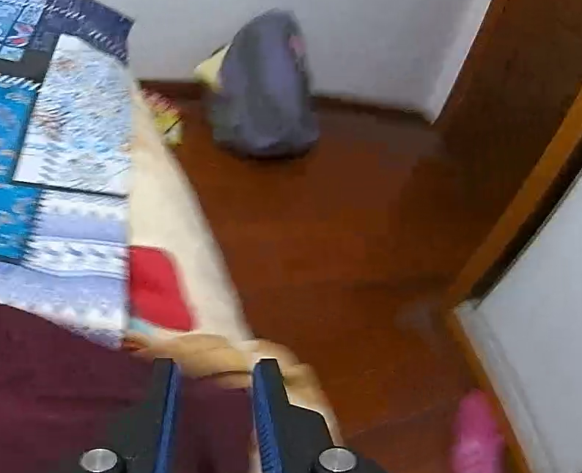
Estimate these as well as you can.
Going by depth from the camera, is the spot at (476, 173) the nearer one relative to the spot at (506, 469)?
[a] Yes [b] No
Answer: [b] No
What depth would a depth sensor at the camera report for the spot at (512, 350)?
[a] 206.3 cm [b] 94.0 cm
Answer: [b] 94.0 cm
Check which of the spot at (529, 298) and the spot at (383, 168) is farther from the camera.
[a] the spot at (529, 298) [b] the spot at (383, 168)
Answer: [b] the spot at (383, 168)
Could you estimate how far the spot at (501, 275) is from the camera?
[a] 140.7 cm [b] 203.2 cm [c] 67.4 cm [d] 97.4 cm
Answer: [d] 97.4 cm
